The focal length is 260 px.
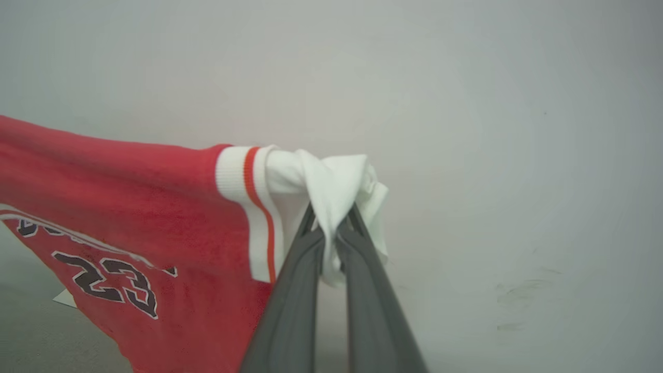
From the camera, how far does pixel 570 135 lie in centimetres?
30.4

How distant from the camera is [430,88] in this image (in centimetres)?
29.9

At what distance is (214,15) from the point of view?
291 mm

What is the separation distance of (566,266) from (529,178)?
188 millimetres

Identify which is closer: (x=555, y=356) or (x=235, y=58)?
(x=235, y=58)

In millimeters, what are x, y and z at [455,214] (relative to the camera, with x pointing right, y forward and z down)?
(184, 368, 45)

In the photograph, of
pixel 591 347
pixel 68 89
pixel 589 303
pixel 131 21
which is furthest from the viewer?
pixel 591 347

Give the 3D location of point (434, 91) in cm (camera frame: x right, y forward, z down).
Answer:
(12.5, 30.0, -11.0)

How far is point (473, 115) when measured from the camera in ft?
1.006

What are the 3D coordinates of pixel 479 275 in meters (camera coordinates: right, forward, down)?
(0.248, 0.412, 0.153)

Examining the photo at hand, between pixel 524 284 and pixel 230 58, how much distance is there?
0.563 meters

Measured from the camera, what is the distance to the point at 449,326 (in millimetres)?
474

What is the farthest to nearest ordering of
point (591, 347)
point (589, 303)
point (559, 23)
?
point (591, 347), point (589, 303), point (559, 23)

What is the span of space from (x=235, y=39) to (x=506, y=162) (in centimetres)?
37.5

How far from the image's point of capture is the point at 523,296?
42.2 cm

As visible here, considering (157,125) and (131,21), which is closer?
(131,21)

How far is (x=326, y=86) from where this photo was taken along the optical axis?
1.020ft

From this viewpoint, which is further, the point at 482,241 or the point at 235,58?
the point at 482,241

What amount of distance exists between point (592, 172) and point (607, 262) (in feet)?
0.589

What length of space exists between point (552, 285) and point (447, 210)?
245mm

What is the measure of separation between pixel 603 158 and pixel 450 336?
39.7 cm

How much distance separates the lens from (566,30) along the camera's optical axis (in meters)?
0.196

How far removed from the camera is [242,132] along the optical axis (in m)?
0.347
